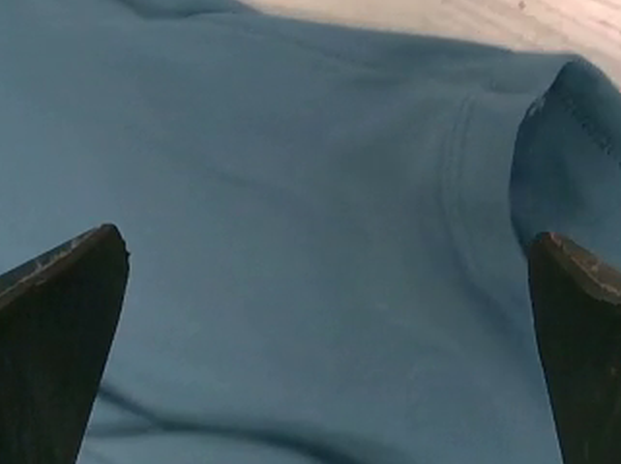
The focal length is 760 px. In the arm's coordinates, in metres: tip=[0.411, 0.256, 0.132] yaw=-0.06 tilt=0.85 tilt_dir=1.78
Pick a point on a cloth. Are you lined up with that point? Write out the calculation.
Cloth: pixel (4, 72)
Spot straight below the gripper: (435, 192)
Offset right in the picture ≈ -0.178 m
Offset up in the picture ≈ 0.042 m
Picture right, in the arm's axes = (cos(yaw), sin(yaw)) = (cos(-0.06), sin(-0.06)) = (0.998, -0.060)
Picture up, in the arm's axes = (-sin(yaw), cos(yaw)) = (0.060, 0.998)
Move = offset right × picture right + offset up × picture up = -0.178 × (0.998, -0.060) + 0.042 × (0.060, 0.998) = (-0.175, 0.053) m
Target = tip + move = (0.411, 0.256) + (-0.175, 0.053) = (0.236, 0.309) m
Distance to move = √((-0.175)² + 0.053²) = 0.183 m
Lined up (within 0.02 m)? 0.183 ≥ 0.02, so no
